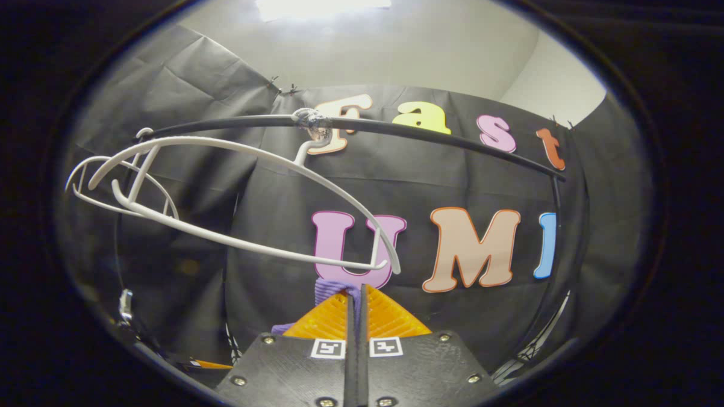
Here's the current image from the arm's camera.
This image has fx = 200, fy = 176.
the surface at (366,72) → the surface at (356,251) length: 106.3 centimeters
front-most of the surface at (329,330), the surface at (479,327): the surface at (329,330)
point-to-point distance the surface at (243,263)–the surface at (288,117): 59.4 centimeters
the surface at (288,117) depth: 20.0 centimeters
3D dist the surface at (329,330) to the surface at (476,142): 30.0 centimeters
